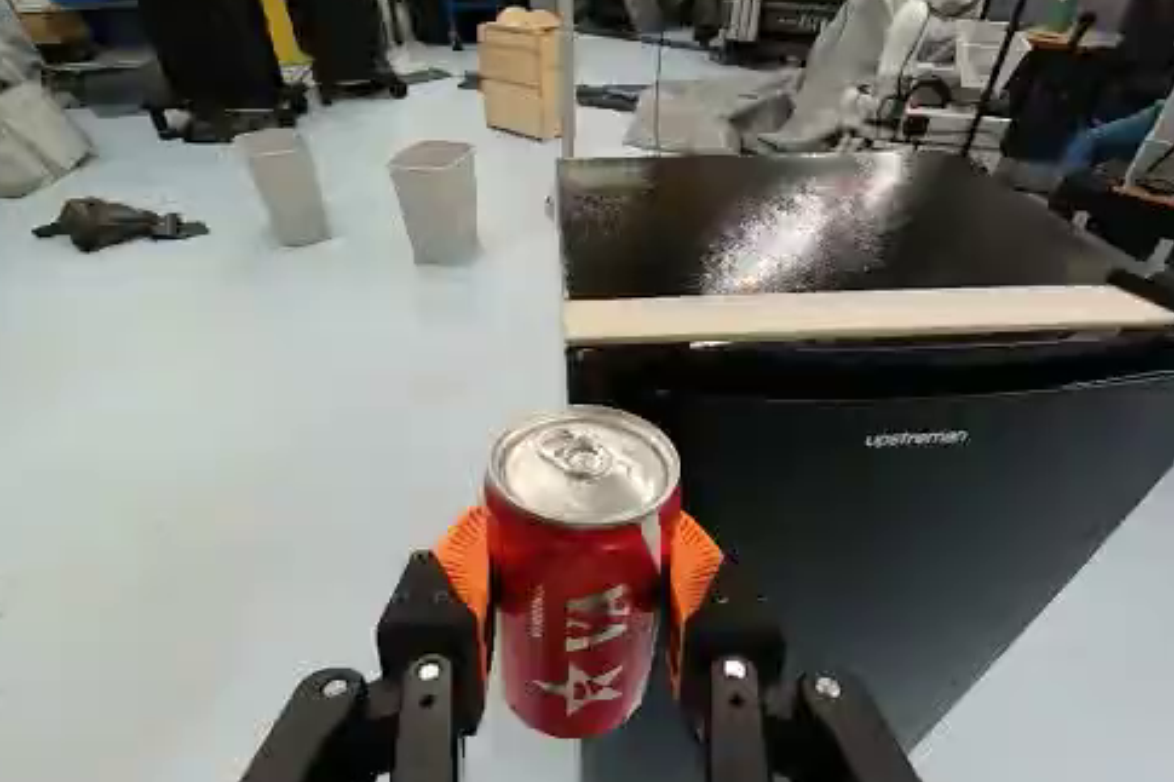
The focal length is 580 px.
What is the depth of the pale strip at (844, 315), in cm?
41.6
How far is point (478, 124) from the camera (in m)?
3.831
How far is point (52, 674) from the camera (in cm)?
101.3
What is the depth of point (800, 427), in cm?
39.0
